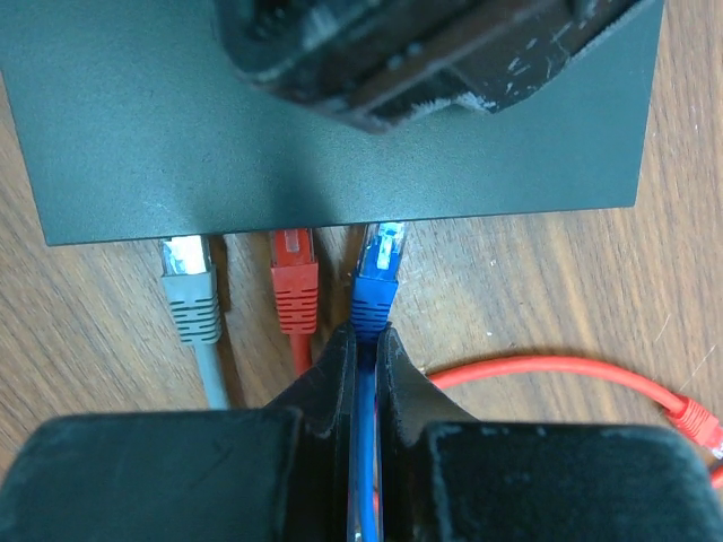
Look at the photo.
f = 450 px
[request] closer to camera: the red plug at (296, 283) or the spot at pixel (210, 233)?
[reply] the spot at pixel (210, 233)
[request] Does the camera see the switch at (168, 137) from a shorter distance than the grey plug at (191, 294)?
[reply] yes
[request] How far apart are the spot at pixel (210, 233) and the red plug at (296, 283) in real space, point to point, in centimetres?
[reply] 3.0 centimetres
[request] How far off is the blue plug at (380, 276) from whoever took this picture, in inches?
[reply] 5.1 inches
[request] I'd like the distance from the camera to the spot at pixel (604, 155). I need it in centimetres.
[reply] 12.1 centimetres
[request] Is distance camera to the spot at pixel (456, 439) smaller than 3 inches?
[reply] yes
